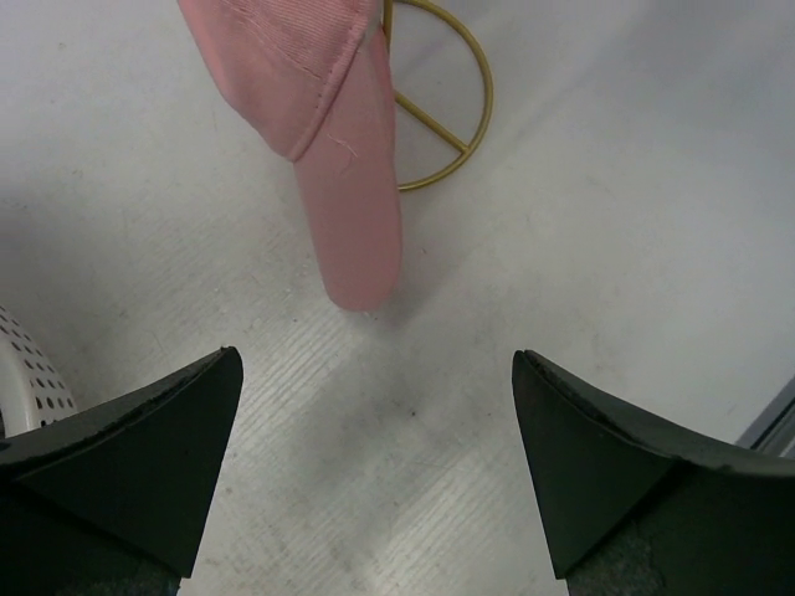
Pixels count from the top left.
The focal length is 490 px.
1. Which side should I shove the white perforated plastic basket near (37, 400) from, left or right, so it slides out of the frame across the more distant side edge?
left
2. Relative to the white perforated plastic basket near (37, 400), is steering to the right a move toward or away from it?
away from
